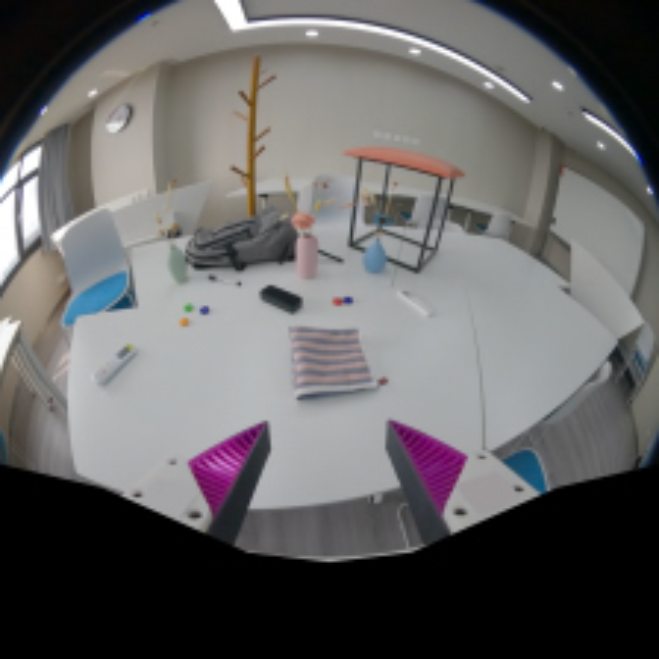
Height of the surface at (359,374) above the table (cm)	1.9
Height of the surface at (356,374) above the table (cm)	1.9
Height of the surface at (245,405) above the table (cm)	0.0
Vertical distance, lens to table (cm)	46.2
